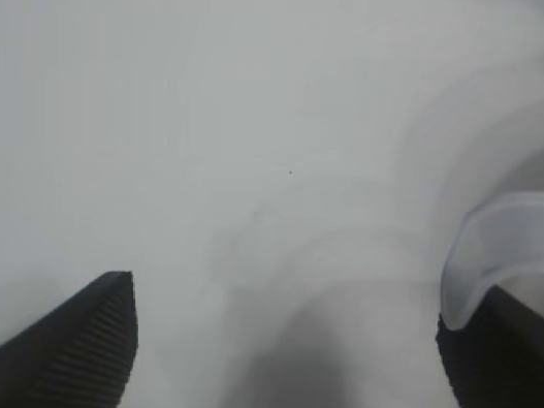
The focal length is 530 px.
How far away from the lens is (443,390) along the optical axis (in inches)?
6.11

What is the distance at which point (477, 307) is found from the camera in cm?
10.2

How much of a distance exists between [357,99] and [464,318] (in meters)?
0.156

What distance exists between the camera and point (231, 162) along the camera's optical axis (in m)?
0.223

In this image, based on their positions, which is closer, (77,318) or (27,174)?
(77,318)

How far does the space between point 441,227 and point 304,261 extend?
5.2cm

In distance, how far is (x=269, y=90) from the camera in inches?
10.01

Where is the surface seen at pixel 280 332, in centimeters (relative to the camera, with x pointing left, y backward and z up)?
(-0.3, -17.3, -4.1)

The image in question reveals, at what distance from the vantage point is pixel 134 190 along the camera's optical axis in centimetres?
21.5

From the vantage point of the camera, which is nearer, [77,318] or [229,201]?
[77,318]

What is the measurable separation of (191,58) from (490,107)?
149 millimetres

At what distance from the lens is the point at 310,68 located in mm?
265

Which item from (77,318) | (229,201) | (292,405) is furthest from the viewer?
(229,201)

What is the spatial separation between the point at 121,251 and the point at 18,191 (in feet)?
0.181

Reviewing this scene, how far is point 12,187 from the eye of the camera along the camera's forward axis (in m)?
0.218

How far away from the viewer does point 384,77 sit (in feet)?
0.844

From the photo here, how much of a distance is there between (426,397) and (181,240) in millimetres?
98

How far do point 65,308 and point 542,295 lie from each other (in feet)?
0.500

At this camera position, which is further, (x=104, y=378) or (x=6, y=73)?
(x=6, y=73)

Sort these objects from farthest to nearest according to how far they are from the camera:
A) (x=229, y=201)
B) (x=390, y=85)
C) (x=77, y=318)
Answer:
(x=390, y=85), (x=229, y=201), (x=77, y=318)

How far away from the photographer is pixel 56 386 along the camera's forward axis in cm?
8.8

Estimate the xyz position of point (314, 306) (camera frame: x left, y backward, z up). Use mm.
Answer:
(-14, -178, -34)

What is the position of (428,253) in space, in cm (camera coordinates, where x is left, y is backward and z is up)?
(-5.5, -18.7, -1.7)
